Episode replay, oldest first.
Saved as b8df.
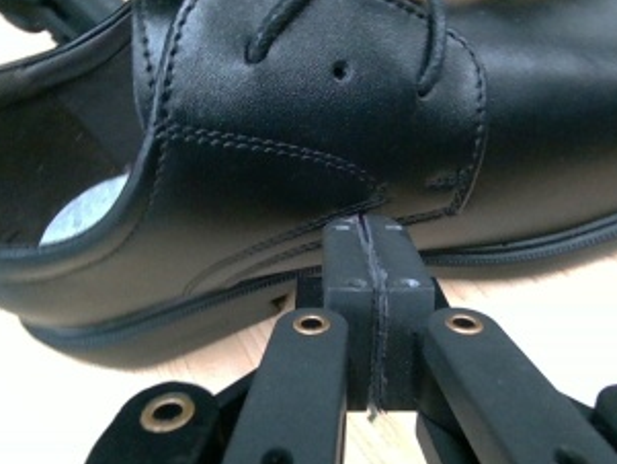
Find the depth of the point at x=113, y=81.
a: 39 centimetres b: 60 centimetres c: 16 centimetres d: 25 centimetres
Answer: c
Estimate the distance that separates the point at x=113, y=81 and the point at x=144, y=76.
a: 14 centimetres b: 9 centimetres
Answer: b
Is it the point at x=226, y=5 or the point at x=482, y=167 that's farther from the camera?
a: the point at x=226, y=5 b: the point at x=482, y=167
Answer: b
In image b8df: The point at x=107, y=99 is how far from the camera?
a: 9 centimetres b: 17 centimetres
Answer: b
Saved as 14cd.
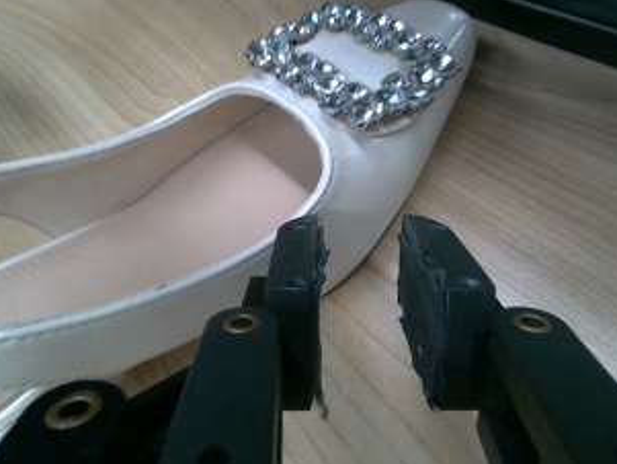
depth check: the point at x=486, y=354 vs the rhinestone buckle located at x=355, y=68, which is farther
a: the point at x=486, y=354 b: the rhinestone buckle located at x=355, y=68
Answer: b
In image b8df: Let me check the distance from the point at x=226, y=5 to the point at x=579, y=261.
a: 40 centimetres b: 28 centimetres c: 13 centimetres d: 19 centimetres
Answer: c
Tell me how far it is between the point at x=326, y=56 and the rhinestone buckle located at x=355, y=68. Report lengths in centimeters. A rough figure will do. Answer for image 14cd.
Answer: 1 centimetre
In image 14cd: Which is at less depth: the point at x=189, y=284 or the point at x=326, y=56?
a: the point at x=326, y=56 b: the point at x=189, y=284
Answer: b
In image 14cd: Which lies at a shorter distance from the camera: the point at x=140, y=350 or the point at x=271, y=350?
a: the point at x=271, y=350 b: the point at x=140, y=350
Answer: a
